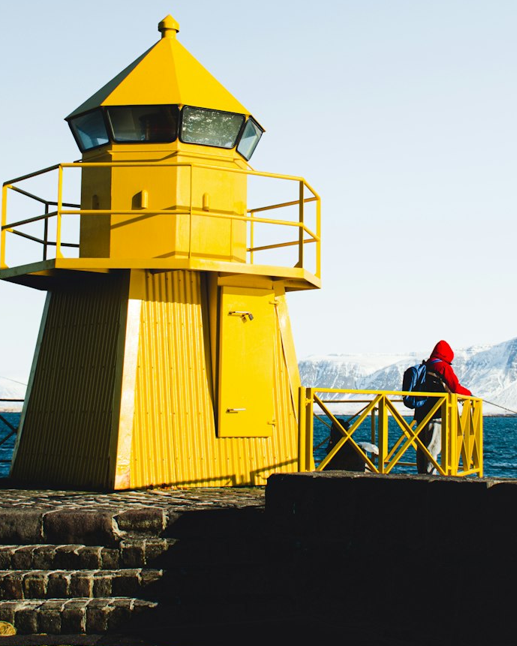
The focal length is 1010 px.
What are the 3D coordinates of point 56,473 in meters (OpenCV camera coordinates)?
(-2.71, 2.02, 13.84)

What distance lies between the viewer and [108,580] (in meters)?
9.09

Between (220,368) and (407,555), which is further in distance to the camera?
(220,368)

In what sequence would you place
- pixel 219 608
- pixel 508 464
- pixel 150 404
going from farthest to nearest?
pixel 508 464 → pixel 150 404 → pixel 219 608

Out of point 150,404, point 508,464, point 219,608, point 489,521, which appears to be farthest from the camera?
point 508,464

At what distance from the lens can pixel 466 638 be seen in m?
7.65

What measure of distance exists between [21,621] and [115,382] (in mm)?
4799

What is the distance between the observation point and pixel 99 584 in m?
9.06

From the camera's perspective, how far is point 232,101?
46.6 feet

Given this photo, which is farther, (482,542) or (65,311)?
(65,311)

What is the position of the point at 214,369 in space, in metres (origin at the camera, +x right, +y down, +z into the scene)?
(-0.59, 0.63, 13.73)

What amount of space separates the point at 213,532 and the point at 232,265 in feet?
14.8

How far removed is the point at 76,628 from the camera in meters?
8.58

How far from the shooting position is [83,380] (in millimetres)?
13768

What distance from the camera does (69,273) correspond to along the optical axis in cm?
1367

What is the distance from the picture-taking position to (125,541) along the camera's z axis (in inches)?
376

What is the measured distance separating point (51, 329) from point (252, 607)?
6648 millimetres

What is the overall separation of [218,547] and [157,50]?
316 inches

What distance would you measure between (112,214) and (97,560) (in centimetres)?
572

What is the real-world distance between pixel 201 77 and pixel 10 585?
7.91m

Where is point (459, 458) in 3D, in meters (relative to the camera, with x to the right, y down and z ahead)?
(2.71, 1.82, 13.61)

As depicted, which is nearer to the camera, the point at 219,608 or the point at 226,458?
the point at 219,608

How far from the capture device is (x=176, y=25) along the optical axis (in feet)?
49.5
